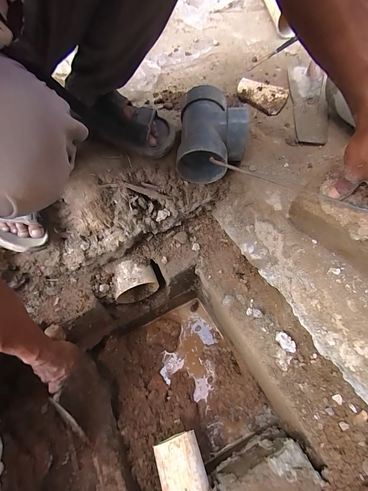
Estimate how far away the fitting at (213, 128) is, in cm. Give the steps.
Edge pixels: (210, 85), (210, 183)
Real span: about 19.1 cm
Span in the image = 183 - 85 = 98 px
Focal length: about 250 px
Distance from the camera = focal length * real span / span in the image = 250 * 19.1 / 98 = 48.7 cm
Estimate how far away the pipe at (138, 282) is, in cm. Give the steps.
Edge pixels: (113, 281), (158, 281)
Real span: about 11.8 cm
Span in the image = 158 - 113 = 45 px
Distance from the camera = focal length * real span / span in the image = 250 * 11.8 / 45 = 65.6 cm
